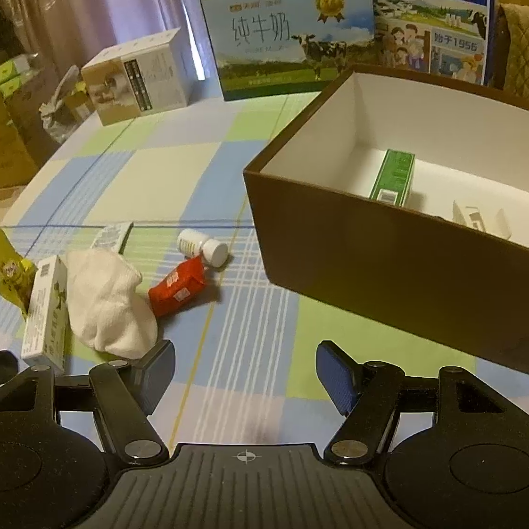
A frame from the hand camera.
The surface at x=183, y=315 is 0.0 cm above the table.
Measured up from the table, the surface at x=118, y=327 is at 3.8 cm.
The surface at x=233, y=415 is 0.0 cm above the table.
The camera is 25.2 cm above the table.
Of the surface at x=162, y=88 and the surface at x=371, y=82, the surface at x=371, y=82 is higher.
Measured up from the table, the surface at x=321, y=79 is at 2.6 cm.
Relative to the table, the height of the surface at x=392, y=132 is 3.4 cm.
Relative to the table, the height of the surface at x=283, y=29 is 12.5 cm.
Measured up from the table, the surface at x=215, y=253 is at 1.7 cm.
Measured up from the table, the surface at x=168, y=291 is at 2.3 cm.
